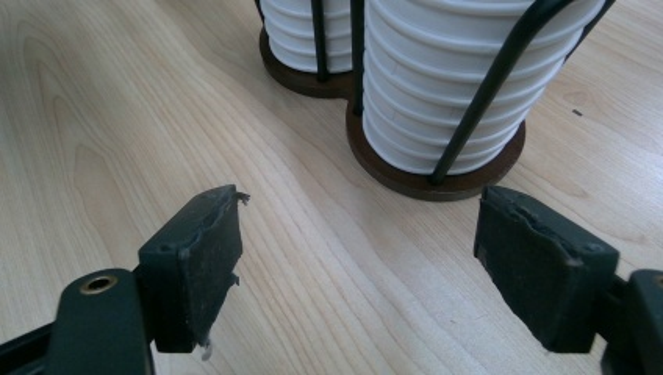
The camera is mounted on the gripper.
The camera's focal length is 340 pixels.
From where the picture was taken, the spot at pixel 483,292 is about 16.8 centimetres away.
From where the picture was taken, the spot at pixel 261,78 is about 24.9 centimetres away.
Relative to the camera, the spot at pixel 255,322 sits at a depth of 16.9 centimetres.
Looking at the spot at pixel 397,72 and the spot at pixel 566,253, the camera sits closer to the spot at pixel 566,253.
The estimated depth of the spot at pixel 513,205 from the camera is 8.4 centimetres.
